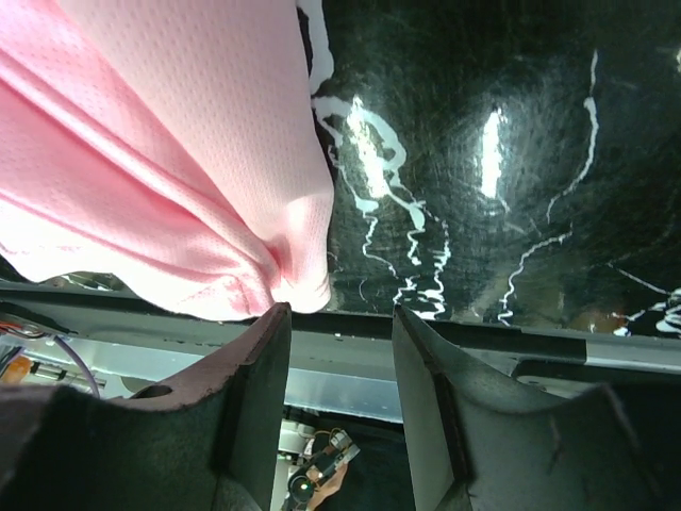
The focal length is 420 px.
From the viewpoint of this photo, the spot at (x=493, y=96) is 0.081 m away.
Of the spot at (x=651, y=398) and the spot at (x=325, y=399), the more distant from the viewpoint is the spot at (x=325, y=399).
The spot at (x=507, y=80) appears at a camera distance of 0.077 m.
The depth of the spot at (x=32, y=365) exceeds that of the spot at (x=380, y=200) by 0.993 m.
From where the picture was taken, the spot at (x=490, y=155) is about 0.096 m away.
A string stretched from the spot at (x=32, y=365) to the spot at (x=380, y=200) would measure 1.345 m.
